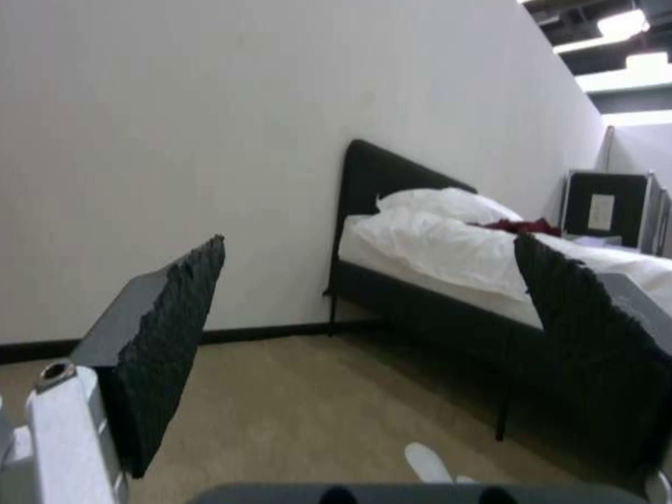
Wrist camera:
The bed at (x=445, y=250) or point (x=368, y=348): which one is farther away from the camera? I'd go with point (x=368, y=348).
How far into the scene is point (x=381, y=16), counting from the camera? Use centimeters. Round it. It's roughly 193 centimeters from the lens.
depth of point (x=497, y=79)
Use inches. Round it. 108 inches or so.
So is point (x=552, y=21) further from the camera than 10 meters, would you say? Nope.
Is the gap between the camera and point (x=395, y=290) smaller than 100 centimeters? Nope.
